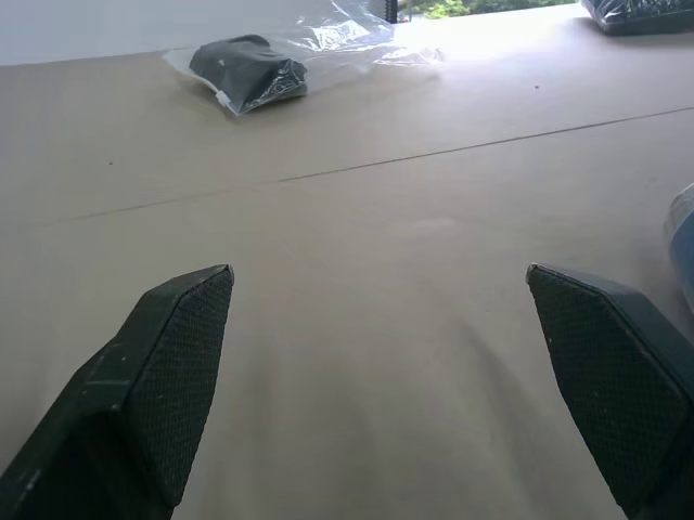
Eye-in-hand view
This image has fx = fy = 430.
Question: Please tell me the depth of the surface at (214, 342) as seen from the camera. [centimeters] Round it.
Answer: About 9 centimetres.

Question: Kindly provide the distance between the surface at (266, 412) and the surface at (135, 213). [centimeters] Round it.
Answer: About 16 centimetres.

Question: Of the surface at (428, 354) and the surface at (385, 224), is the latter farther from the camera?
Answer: Yes.

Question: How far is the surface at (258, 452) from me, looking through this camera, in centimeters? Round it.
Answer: About 12 centimetres.

